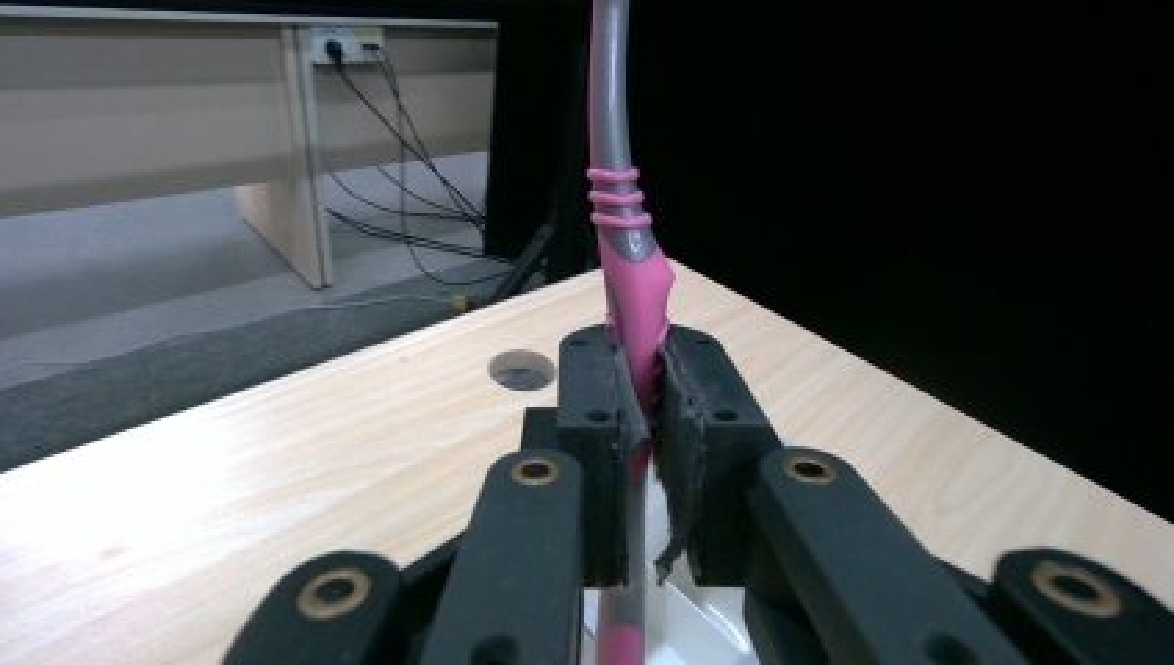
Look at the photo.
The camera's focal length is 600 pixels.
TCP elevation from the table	8.0 in
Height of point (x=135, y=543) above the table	0.0 in
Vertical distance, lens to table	10.7 in
